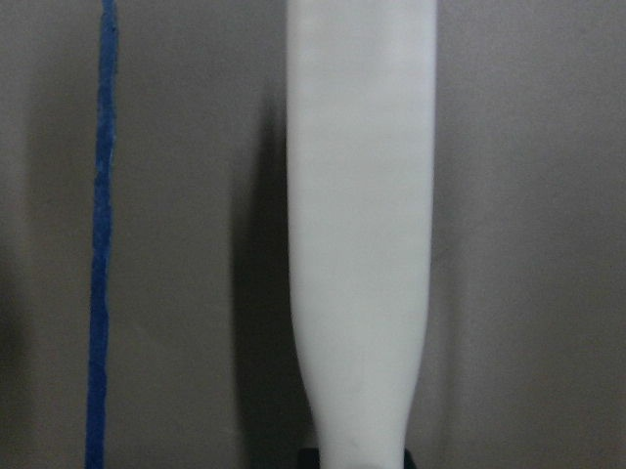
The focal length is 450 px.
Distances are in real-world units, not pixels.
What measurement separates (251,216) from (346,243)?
116 millimetres

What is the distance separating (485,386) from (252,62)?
0.200 meters

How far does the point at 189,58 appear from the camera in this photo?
226 millimetres

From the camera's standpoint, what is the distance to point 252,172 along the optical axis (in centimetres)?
22.7

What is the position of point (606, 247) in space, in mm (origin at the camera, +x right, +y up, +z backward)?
(146, -7, -224)

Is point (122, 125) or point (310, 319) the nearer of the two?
point (310, 319)

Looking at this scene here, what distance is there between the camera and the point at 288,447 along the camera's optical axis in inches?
9.09

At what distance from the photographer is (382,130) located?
4.70 inches

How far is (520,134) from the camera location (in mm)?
223

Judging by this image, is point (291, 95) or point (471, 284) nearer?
point (291, 95)

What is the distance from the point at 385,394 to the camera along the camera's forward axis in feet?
0.403

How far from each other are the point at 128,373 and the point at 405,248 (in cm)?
17.6

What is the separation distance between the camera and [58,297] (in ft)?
0.758

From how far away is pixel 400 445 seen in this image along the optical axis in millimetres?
126

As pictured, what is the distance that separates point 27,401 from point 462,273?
232 mm

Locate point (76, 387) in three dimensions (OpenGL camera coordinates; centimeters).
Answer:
(-12.2, -8.0, -23.2)

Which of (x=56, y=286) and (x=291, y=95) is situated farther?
(x=56, y=286)

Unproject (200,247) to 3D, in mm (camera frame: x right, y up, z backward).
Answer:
(-58, -7, -229)

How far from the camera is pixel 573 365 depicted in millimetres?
227

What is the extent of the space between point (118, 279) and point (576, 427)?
9.59 inches

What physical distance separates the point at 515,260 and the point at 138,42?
21.8cm
